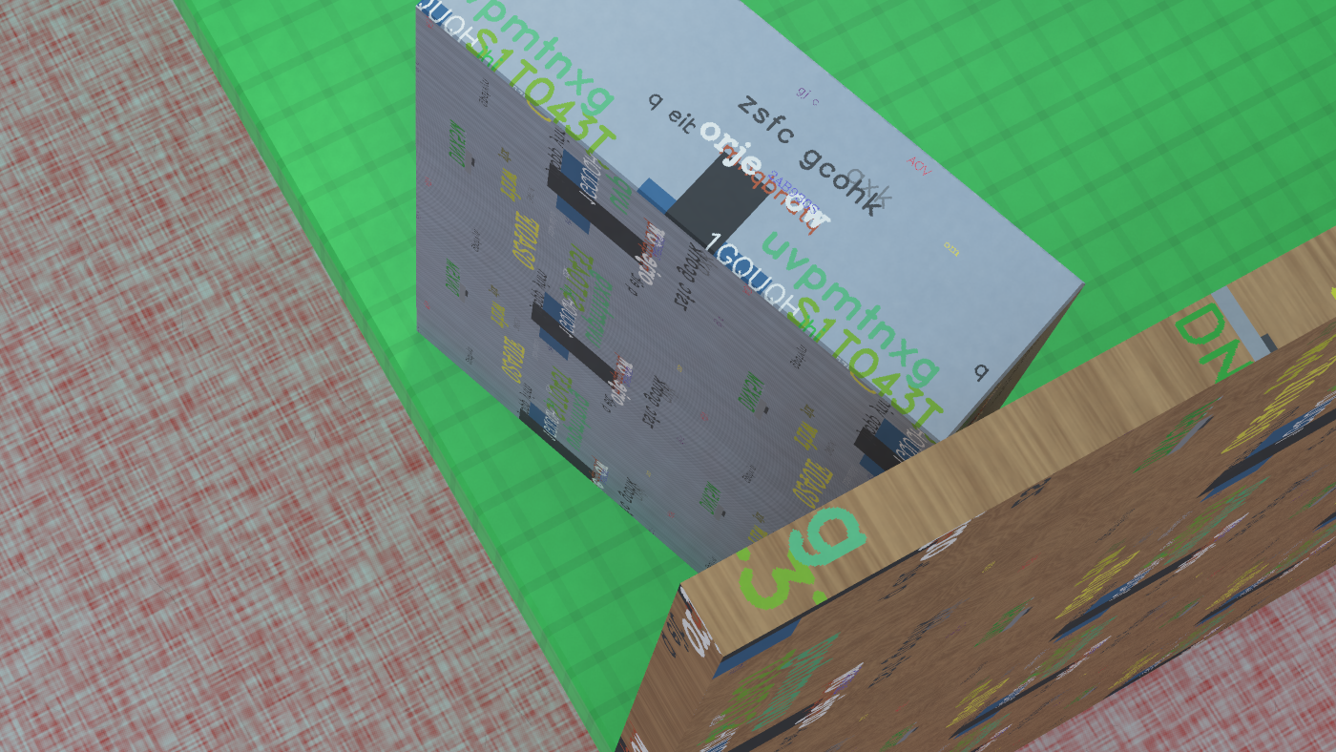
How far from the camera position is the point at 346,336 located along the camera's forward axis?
5.913 ft

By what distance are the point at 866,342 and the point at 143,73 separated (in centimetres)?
125.8

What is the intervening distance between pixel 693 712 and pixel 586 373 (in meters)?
0.180

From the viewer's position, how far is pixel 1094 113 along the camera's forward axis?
0.992 m

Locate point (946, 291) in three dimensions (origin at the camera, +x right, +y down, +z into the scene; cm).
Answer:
(7.1, -2.2, 68.4)

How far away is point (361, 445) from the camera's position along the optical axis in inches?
70.05

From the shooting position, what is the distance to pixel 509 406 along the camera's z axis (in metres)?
0.931

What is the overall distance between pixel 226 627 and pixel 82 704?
0.103m

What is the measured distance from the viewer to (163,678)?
1719 mm

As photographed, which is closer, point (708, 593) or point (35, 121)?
point (708, 593)

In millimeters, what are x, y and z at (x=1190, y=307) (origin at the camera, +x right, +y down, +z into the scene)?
(128, -17, 655)

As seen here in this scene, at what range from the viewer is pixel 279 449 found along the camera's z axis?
1.773 meters

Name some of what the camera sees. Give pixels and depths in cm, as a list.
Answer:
- box (703,260): 68.9 cm

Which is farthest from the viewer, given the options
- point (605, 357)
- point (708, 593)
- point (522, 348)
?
point (522, 348)

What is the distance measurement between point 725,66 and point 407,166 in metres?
0.285

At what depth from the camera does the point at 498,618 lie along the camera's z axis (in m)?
1.751

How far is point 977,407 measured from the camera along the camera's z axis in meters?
0.676
